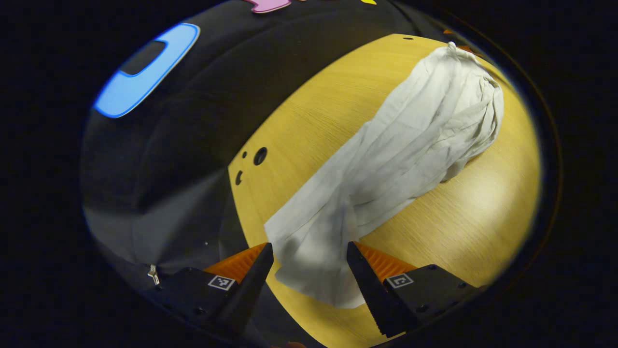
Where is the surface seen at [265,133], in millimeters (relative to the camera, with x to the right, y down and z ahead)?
(-131, -149, 446)

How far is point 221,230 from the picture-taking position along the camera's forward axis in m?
0.493

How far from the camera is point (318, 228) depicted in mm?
211

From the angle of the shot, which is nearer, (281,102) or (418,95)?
(418,95)

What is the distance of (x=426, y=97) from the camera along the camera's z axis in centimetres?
16.4

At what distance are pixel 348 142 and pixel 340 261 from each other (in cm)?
20.5

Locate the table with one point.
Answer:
(473, 227)

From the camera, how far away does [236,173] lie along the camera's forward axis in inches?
17.95

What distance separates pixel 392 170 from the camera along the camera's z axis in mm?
176

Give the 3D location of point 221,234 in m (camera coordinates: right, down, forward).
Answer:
(-0.333, 0.252, 0.490)

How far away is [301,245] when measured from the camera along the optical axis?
21.4cm

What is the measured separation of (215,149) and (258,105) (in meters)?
0.203

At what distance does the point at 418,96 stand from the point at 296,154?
0.918 ft

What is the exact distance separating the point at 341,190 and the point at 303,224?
0.087m

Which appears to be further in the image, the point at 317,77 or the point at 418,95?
the point at 317,77

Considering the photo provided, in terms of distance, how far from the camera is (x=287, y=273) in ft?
0.646

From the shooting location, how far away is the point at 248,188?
0.384 metres

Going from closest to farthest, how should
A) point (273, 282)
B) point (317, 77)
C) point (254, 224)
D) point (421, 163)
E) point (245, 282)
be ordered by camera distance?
point (245, 282) < point (421, 163) < point (273, 282) < point (254, 224) < point (317, 77)
